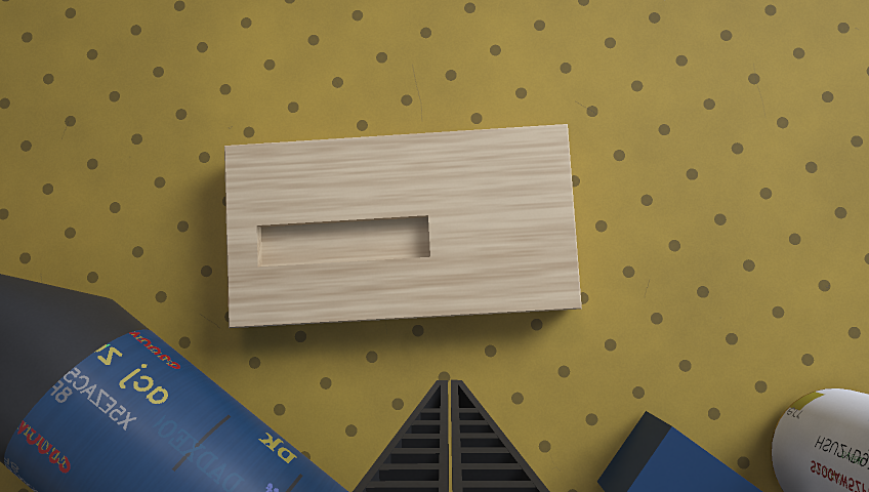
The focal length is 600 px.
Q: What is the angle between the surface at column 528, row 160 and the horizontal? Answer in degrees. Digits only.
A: 0
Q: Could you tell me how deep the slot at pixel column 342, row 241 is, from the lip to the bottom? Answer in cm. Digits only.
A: 0.5
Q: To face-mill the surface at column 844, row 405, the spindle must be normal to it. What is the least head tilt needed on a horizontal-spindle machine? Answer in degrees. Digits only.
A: 0
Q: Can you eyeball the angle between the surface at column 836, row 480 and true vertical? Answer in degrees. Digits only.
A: 0
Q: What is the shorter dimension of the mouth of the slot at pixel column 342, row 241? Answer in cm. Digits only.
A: 1.7
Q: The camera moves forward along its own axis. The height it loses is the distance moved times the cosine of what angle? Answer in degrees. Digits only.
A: 5
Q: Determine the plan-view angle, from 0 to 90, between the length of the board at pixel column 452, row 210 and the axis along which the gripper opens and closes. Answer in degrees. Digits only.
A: 3
